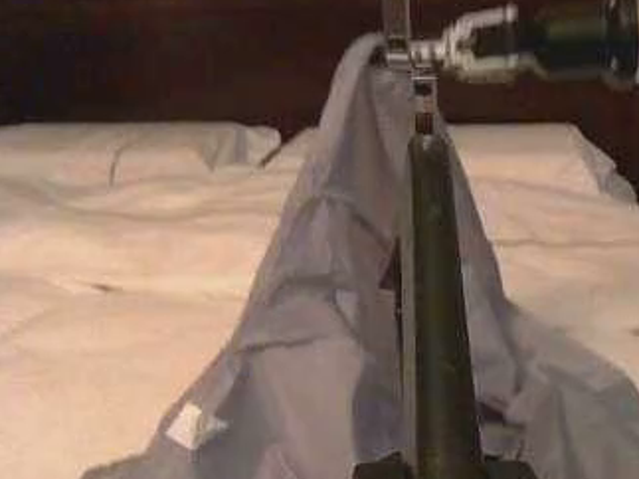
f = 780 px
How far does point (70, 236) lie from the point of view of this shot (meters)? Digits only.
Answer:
1.185
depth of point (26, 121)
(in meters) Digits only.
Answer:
2.346
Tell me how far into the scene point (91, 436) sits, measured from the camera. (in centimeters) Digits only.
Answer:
73.1
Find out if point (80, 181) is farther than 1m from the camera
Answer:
Yep.
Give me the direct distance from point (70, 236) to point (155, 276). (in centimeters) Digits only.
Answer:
17.5
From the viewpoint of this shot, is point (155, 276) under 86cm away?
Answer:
Nope.
